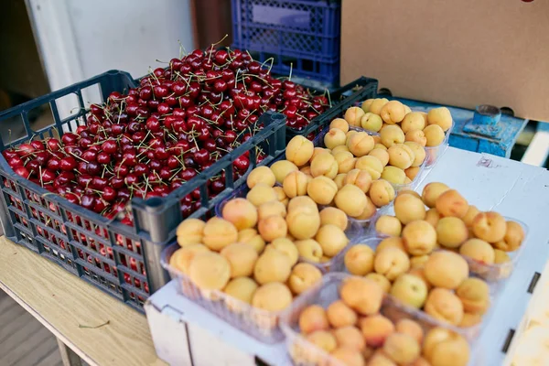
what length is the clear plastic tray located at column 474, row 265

about 16.4 centimetres

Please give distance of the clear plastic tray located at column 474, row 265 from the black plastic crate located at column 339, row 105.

about 40.1 centimetres

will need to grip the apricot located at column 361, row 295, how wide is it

about 4.5 centimetres

